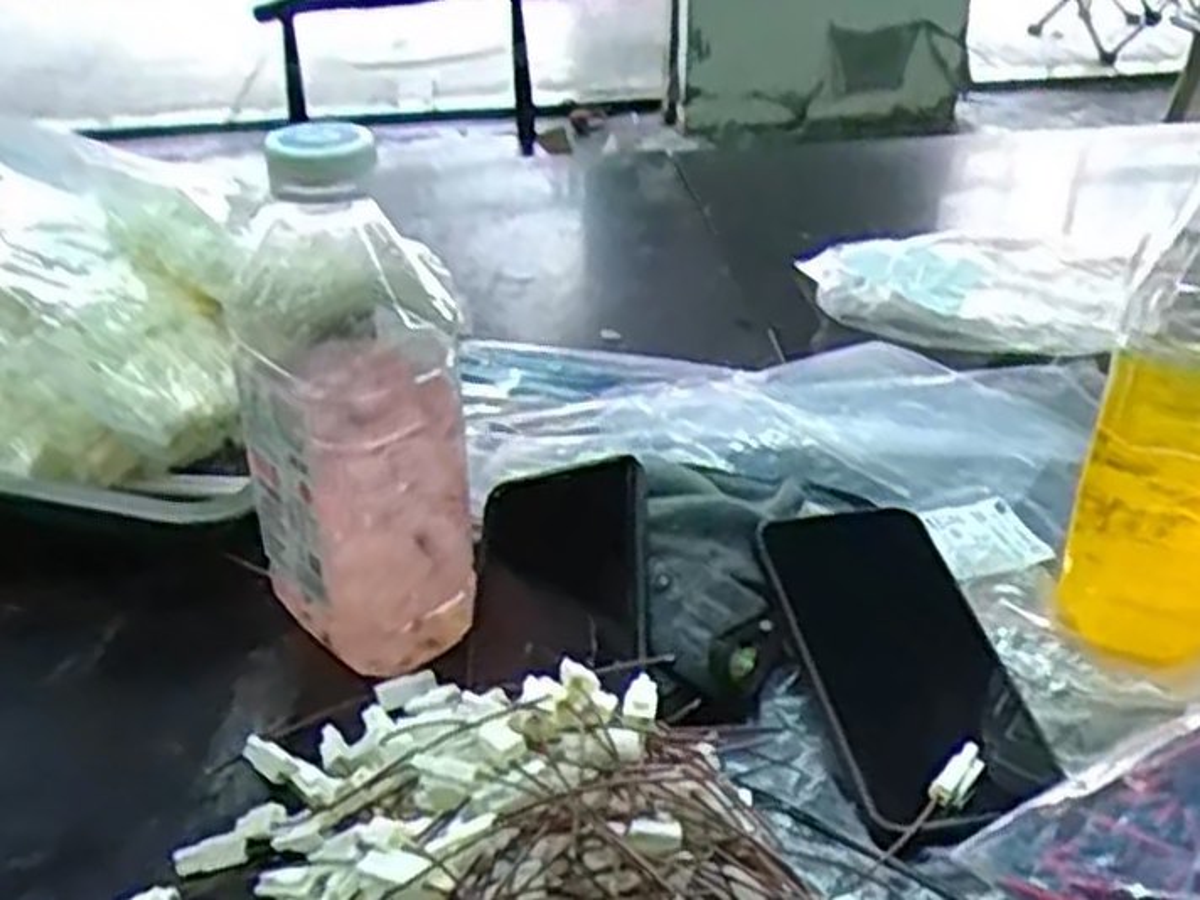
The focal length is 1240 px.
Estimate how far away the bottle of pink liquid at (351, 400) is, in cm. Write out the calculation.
Edge pixels: (337, 124), (362, 674)
True size ≈ 22.3 cm
Size in the image = √((362 − 337)² + (674 − 124)²) = 551 px
Distance = focal length × true size ÷ size in the image = 1240 × 22.3 ÷ 551 = 50.2 cm
